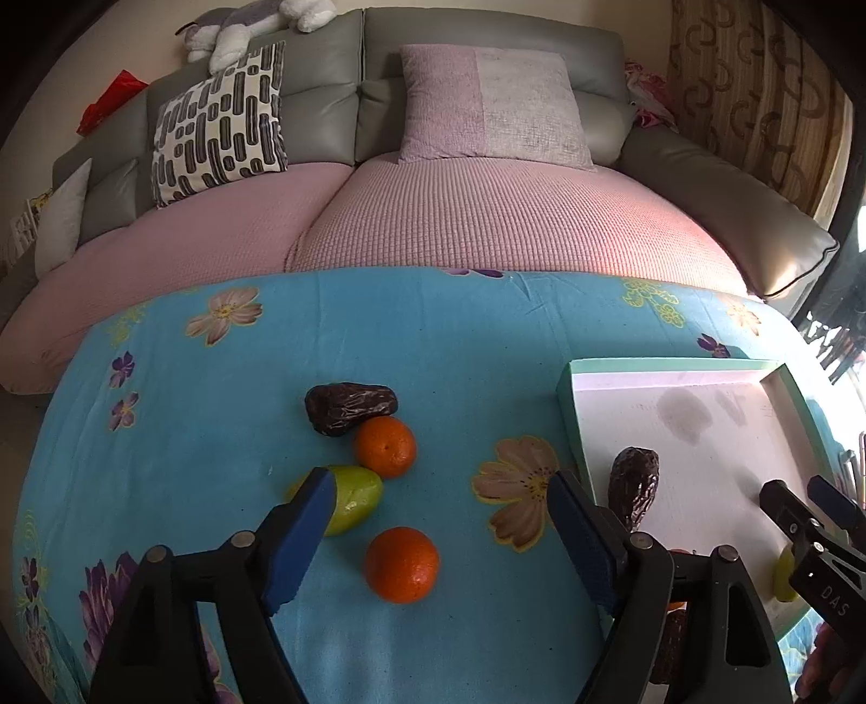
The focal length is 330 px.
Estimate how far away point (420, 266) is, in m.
0.35
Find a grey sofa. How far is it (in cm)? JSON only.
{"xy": [381, 108], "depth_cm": 60.8}
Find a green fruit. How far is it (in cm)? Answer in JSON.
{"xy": [355, 499], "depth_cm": 15.8}
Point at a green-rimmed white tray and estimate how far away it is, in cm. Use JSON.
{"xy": [572, 423], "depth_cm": 18.8}
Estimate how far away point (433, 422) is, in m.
0.21
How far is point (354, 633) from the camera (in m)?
0.13
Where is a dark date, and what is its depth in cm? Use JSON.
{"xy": [351, 408], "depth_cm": 18.8}
